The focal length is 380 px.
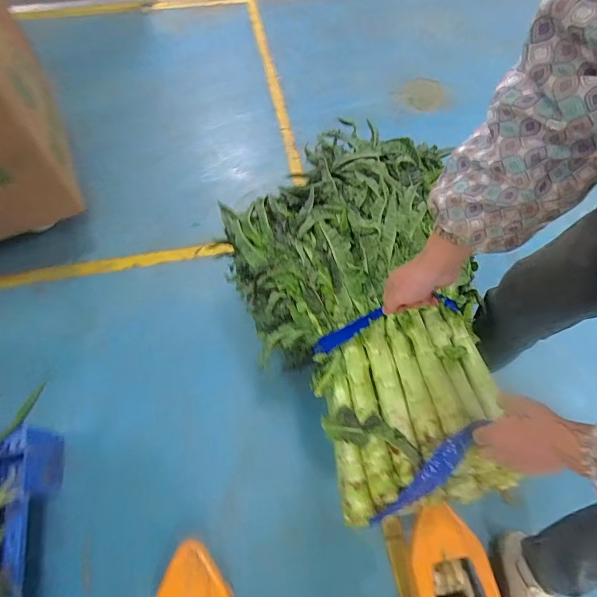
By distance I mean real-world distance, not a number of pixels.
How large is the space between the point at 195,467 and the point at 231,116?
1347mm

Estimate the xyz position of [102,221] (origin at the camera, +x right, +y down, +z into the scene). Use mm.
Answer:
(-641, -251, 1254)

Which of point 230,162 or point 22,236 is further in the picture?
point 230,162

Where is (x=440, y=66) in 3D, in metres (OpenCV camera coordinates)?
(0.654, -1.070, 1.771)

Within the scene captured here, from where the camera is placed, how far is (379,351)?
0.687 meters

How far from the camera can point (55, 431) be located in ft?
3.163

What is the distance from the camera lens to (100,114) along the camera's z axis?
63.09 inches

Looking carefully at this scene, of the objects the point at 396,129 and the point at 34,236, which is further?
the point at 396,129

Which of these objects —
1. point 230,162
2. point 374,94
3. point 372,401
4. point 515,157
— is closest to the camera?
point 515,157

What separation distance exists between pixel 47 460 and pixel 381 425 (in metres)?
0.819

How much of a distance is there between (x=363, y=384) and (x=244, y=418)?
0.494 metres

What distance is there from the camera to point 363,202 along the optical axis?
2.580ft

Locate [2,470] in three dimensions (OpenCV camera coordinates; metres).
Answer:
(-0.625, 0.363, 0.810)

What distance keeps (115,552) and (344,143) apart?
108.3 centimetres

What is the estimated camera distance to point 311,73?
1674mm

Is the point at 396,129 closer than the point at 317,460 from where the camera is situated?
No

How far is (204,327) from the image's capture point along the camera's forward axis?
3.539ft

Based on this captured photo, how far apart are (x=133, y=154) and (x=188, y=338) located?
0.791 m

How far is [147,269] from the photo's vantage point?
4.116 feet

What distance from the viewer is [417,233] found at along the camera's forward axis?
73.7cm

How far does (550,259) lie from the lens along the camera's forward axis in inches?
22.26

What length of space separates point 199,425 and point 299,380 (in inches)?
11.74

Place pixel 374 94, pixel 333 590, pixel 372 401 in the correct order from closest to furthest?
pixel 372 401, pixel 333 590, pixel 374 94
